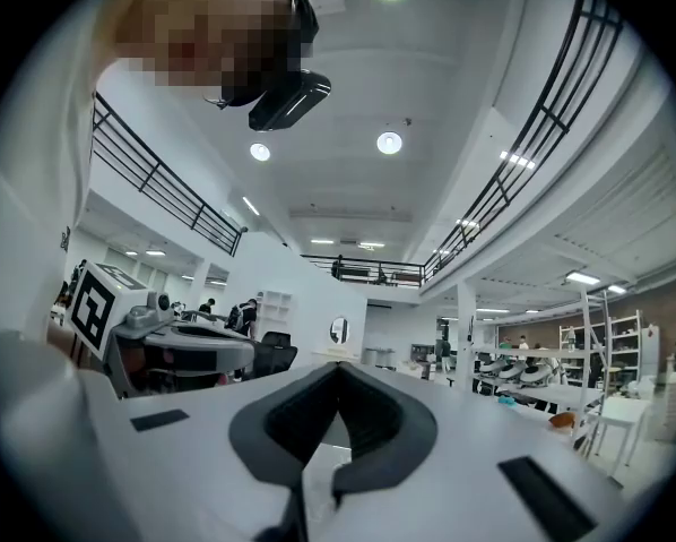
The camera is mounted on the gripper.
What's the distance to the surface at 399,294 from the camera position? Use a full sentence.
Measured from the camera, the surface at 399,294 is 16.9 ft away.

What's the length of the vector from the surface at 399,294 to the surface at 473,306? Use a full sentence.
As the crow flies, the surface at 399,294 to the surface at 473,306 is 8.7 ft.

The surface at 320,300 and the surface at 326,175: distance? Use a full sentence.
Between the surface at 320,300 and the surface at 326,175, the distance is 13.9 ft.

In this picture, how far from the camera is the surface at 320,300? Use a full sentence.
The surface at 320,300 appears at a camera distance of 13.0 ft.

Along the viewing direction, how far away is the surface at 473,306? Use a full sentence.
From where the picture was taken, the surface at 473,306 is about 8.3 ft away.

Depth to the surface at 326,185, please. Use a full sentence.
The distance from the camera to the surface at 326,185 comes out to 19.1 ft.

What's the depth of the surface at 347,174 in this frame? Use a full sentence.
The camera is separated from the surface at 347,174 by 17.3 ft.

